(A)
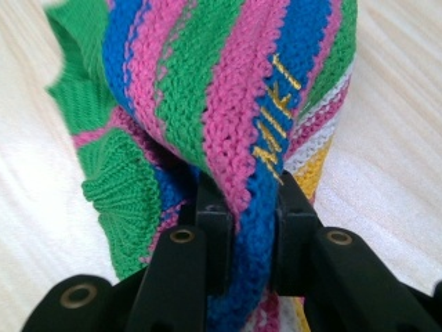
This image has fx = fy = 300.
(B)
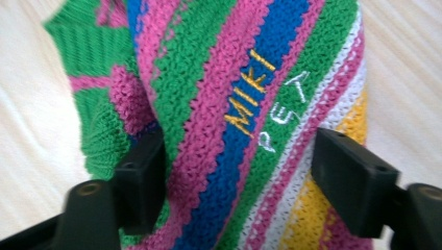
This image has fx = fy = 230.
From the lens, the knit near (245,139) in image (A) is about 8cm away.
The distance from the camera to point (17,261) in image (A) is 14cm.
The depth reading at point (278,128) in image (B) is 9cm.
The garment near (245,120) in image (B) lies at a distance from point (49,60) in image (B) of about 12cm.
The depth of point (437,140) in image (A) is 14cm.
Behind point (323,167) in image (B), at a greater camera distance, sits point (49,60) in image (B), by 4cm.
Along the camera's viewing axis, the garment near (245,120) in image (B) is 8cm out.
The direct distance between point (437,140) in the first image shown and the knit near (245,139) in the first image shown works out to 11cm.
